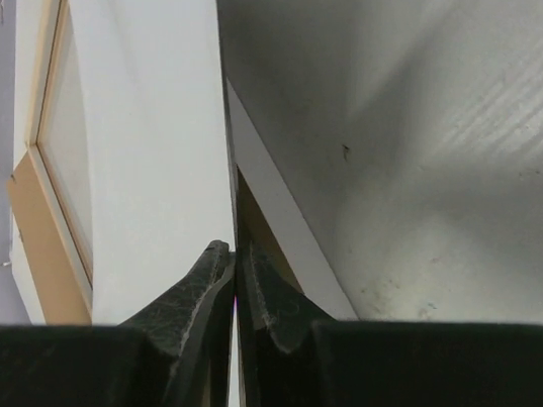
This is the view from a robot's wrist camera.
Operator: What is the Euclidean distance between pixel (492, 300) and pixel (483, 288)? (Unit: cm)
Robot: 0.4 centimetres
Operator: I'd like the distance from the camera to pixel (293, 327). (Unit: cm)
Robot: 7.8 centimetres
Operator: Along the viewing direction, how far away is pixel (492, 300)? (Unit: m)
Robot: 0.146 metres
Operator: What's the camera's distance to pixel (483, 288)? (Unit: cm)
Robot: 14.7 centimetres
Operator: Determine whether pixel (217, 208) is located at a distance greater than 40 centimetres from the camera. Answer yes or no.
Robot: no
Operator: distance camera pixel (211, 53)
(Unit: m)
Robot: 0.214 metres
